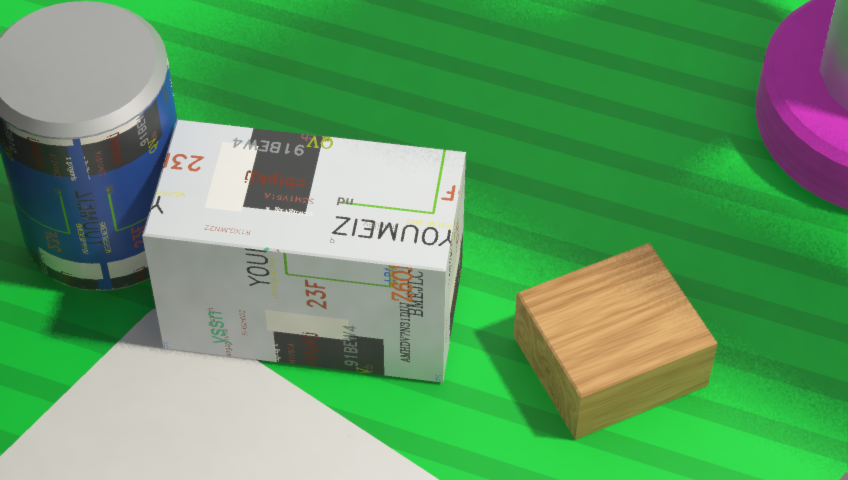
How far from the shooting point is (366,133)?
871 millimetres

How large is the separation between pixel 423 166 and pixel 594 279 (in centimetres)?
8.8

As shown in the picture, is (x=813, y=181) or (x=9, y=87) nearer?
(x=9, y=87)

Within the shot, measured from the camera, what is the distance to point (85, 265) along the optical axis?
79.6 centimetres

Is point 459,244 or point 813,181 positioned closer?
point 459,244

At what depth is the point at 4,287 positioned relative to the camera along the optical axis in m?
0.817

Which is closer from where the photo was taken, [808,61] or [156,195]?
[156,195]

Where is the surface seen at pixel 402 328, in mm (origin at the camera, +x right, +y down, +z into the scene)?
(-9, 36, 758)

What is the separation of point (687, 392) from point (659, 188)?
11.1 centimetres

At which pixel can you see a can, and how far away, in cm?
(85, 138), 73.1 cm

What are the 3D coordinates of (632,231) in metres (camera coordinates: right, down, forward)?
(0.093, -0.004, 0.837)

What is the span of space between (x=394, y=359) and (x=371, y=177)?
0.079 metres

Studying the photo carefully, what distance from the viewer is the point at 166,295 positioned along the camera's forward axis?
0.763 meters

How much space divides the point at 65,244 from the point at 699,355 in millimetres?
267

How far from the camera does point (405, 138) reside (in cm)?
86.9

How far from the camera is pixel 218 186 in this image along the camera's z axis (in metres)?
0.747

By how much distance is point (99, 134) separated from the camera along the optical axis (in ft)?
2.402

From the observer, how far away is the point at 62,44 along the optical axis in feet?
2.475
